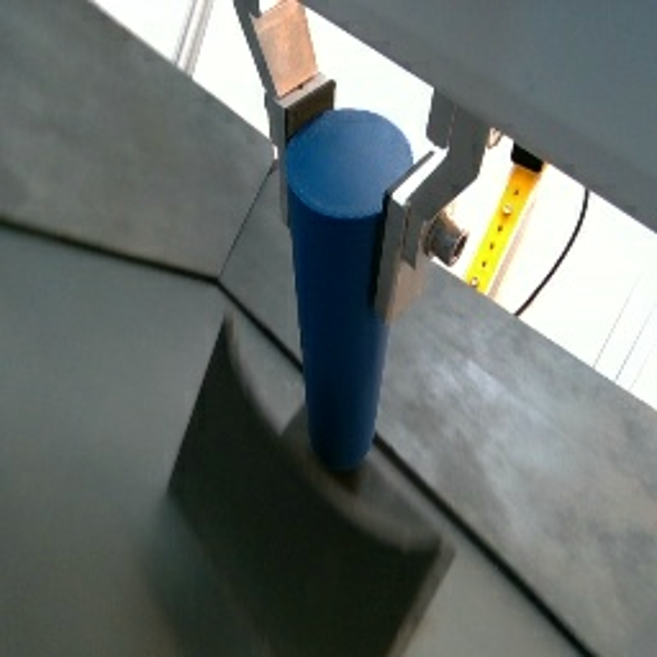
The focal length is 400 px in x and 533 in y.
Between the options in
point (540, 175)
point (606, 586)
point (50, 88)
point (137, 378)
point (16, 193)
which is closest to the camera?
point (137, 378)

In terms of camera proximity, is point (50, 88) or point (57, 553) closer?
point (57, 553)

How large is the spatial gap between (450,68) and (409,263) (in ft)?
0.15

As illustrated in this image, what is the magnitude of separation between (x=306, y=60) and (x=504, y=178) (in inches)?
20.08

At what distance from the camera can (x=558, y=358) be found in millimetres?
419

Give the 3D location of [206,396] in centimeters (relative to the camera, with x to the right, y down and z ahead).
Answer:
(-5.5, 2.3, 19.2)

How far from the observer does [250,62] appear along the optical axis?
83.1cm

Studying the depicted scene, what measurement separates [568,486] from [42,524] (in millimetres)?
381

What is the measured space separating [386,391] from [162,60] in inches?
15.83

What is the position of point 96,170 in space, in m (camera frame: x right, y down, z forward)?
(-0.222, -0.119, 0.395)

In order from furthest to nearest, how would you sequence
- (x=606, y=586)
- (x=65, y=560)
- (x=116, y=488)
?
(x=606, y=586) > (x=116, y=488) > (x=65, y=560)

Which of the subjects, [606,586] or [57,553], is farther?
[606,586]

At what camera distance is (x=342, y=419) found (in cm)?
18.8

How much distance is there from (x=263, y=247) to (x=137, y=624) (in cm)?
42.8

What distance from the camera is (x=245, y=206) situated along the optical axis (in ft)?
1.91

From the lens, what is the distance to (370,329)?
147mm

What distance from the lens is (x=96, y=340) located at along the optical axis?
27.4 cm

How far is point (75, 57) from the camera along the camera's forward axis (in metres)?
0.39

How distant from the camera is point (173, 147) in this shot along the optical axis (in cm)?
48.2

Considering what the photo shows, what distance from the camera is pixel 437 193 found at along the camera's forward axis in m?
0.10

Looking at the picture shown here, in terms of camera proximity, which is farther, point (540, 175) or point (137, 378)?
point (540, 175)

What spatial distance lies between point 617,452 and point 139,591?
0.40m

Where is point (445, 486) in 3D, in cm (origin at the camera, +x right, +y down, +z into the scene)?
(11.1, 10.4, 35.7)
